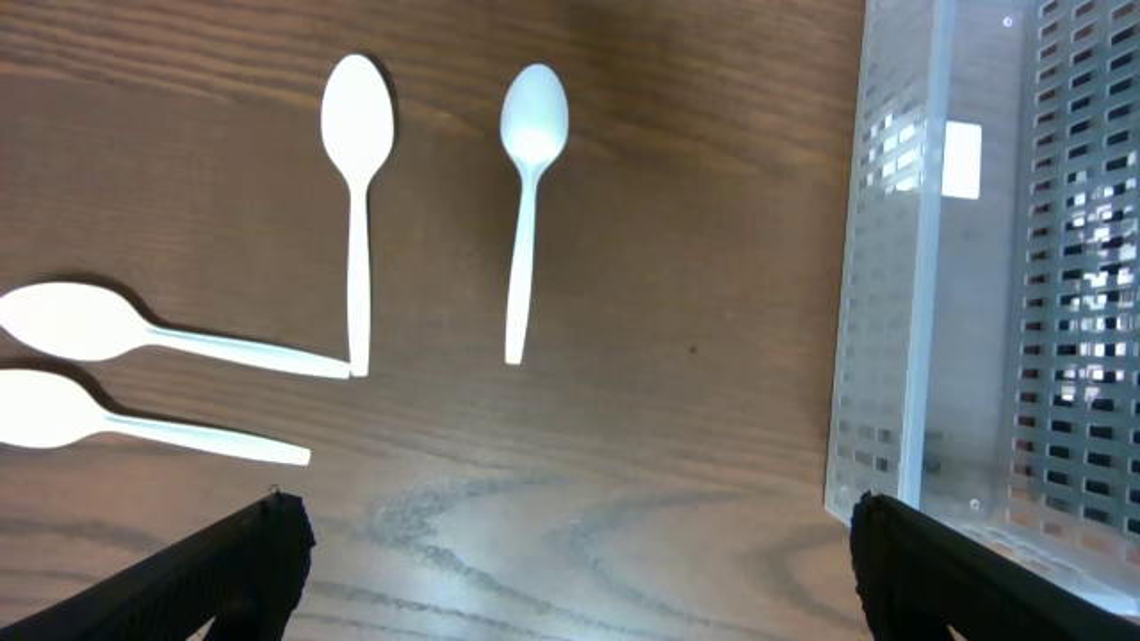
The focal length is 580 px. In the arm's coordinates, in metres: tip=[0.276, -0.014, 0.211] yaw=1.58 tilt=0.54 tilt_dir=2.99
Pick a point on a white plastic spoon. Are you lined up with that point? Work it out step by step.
White plastic spoon: pixel (48, 410)
Where the gripper would land: (534, 413)
Error right in the picture ≈ -0.246 m
Error up in the picture ≈ 0.001 m
Picture right, in the arm's axes = (cos(yaw), sin(yaw)) = (cos(1.58), sin(1.58)) = (-0.009, 1.000)
Picture up, in the arm's axes = (-sin(yaw), cos(yaw)) = (-1.000, -0.009)
Move = error right × picture right + error up × picture up = -0.246 × (-0.009, 1.000) + 0.001 × (-1.000, -0.009) = (0.001, -0.246) m
New position = tip + move = (0.276, -0.014) + (0.001, -0.246) = (0.277, -0.260) m
Distance to move = √(0.001² + (-0.246)²) = 0.246 m
Lined up (within 0.02 m)? 0.246 ≥ 0.02, so no
